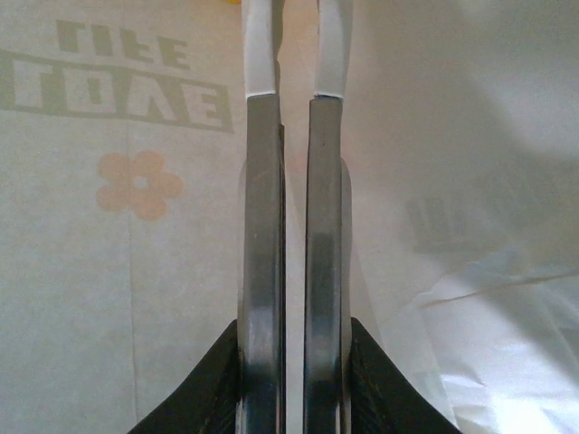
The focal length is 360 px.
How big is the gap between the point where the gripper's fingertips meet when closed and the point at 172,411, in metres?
0.045

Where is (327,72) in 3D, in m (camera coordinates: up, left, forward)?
(0.033, -0.009, 0.081)

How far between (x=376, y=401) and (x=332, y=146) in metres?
0.051

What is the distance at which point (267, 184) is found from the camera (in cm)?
7.8

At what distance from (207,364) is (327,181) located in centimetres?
4.5

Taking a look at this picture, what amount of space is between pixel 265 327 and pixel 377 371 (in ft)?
0.077

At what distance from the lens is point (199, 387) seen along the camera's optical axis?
6.1 cm

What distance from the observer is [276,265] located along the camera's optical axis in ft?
0.247

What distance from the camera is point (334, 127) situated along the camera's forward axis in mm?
80

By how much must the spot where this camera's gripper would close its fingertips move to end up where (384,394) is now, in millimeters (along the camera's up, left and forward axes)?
(2, -15, -36)

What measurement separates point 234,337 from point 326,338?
0.83 inches

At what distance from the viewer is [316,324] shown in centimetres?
7.3

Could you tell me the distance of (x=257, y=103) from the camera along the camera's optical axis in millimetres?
81

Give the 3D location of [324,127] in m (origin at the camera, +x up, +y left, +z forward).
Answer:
(0.020, -0.008, 0.080)

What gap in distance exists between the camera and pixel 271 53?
81mm

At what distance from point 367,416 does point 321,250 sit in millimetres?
32

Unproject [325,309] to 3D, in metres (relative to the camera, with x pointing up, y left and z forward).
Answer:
(-0.020, -0.007, 0.073)

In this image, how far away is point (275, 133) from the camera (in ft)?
0.262

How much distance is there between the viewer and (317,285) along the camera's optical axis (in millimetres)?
74

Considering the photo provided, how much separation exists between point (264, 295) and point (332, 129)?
39 mm
